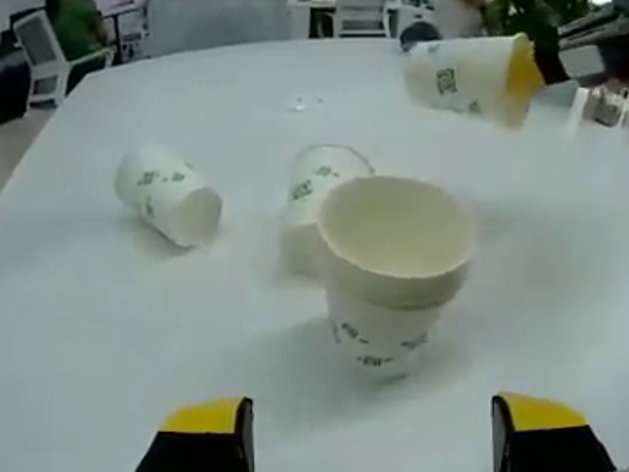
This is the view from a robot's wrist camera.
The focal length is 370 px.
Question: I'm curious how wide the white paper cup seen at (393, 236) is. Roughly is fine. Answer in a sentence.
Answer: Side to side, the width of the white paper cup seen at (393, 236) is about 68 millimeters.

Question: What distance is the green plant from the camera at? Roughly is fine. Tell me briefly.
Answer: The green plant sits 636 millimeters from the camera.

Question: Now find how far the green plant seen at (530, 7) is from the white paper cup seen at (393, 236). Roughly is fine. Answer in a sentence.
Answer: The actual distance between the white paper cup seen at (393, 236) and the green plant seen at (530, 7) is close to 731 millimeters.

